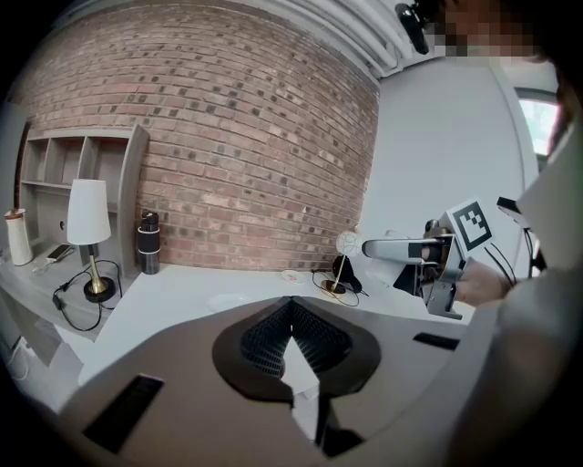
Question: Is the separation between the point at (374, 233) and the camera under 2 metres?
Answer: Yep.

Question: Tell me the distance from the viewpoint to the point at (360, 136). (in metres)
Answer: About 0.863 metres.

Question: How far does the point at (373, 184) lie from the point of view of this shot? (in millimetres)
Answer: About 976 millimetres.

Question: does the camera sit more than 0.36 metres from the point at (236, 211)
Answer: Yep.

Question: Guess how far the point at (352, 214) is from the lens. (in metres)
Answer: About 0.999 metres.

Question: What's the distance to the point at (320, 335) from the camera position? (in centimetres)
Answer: About 7.3 centimetres.

